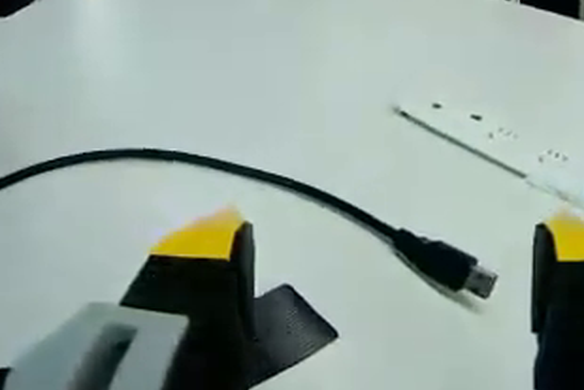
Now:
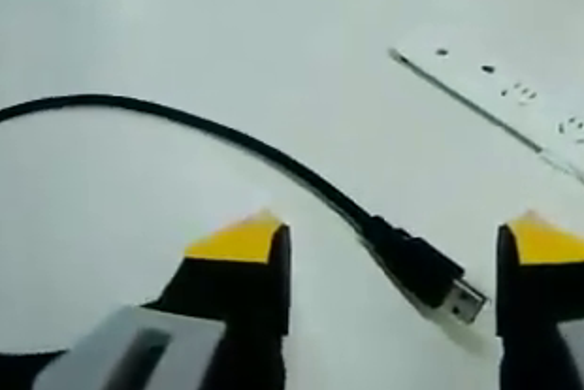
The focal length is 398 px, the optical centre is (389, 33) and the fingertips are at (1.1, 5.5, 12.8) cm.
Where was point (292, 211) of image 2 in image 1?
[329, 233]
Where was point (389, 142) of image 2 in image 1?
[400, 177]
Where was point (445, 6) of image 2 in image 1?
[431, 64]
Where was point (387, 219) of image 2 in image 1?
[410, 230]
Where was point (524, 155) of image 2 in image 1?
[511, 181]
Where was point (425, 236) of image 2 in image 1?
[442, 239]
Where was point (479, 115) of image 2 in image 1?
[471, 154]
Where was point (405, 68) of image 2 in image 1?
[405, 121]
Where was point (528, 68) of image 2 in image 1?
[511, 114]
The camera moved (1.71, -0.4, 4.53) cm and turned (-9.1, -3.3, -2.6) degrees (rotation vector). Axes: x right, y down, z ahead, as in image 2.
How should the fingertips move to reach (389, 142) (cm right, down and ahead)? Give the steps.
Match in image 1: (400, 177)
Lens distortion: too large to triangulate
Depth ≈ 18.9 cm
Right of the camera = (x − centre x) × depth / focal length = (389 − 389) × 18.9 / 398 = 0.0 cm
Down from the camera = (y − centre y) × depth / focal length = (142 − 33) × 18.9 / 398 = 5.2 cm
From the fingertips = (right, down, depth) − fingertips = (0.0, 5.2, 18.9) − (1.1, 5.5, 12.8) = (-1.1, -0.3, 6.1) cm
Between the fingers? no
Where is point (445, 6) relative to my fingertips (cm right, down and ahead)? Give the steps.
Match in image 1: (431, 64)
Lens distortion: small
Without the rotation = (431, 64) rotated by (9.1, 3.3, 2.6) degrees = (454, 3)
Shift in x = 454 − 445 = 9 px, too small to triangulate
Depth ≈ 36.2 cm
Right of the camera = (x − centre x) × depth / focal length = (445 − 389) × 36.2 / 398 = 5.1 cm
Down from the camera = (y − centre y) × depth / focal length = (6 − 33) × 36.2 / 398 = -2.5 cm
From the fingertips = (right, down, depth) − fingertips = (5.1, -2.5, 36.2) − (1.1, 5.5, 12.8) = (4.0, -8.0, 23.4) cm
Between the fingers? no
